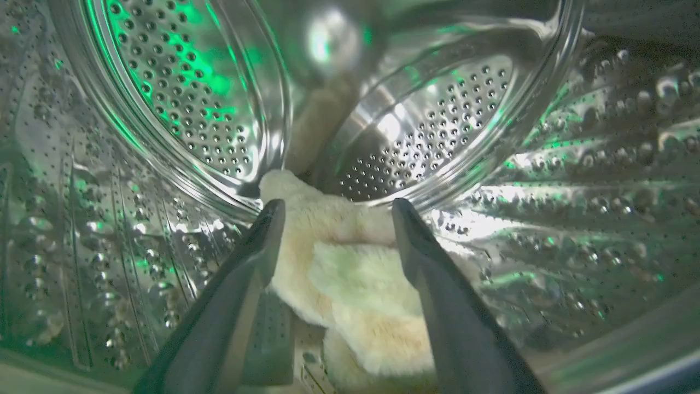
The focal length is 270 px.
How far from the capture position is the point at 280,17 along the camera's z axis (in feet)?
0.867

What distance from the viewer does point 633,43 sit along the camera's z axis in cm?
21.2

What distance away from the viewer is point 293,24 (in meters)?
0.271
